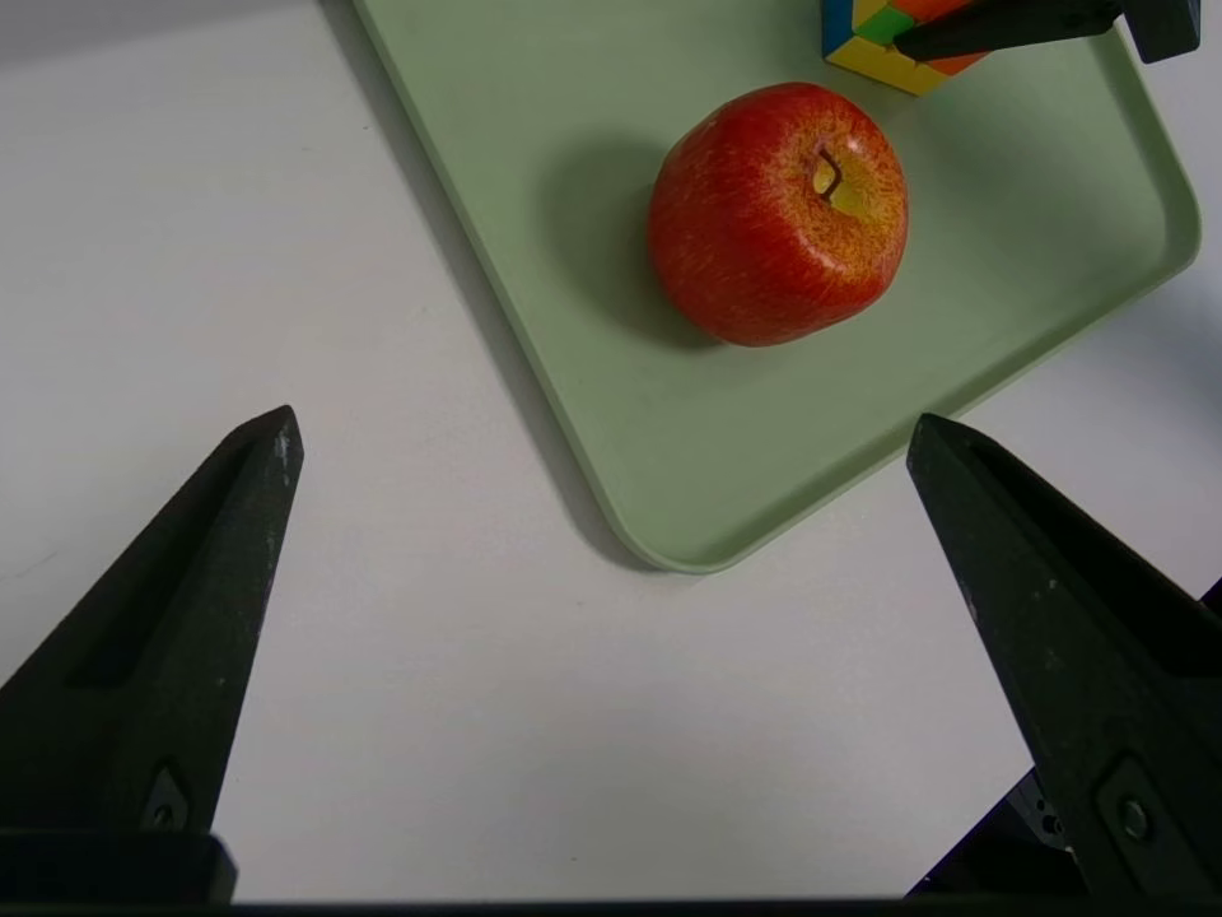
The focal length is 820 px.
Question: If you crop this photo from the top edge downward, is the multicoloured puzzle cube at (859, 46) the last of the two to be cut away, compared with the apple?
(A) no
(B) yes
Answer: A

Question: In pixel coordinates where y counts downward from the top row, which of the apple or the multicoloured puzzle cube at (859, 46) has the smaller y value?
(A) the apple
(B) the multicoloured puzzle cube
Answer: B

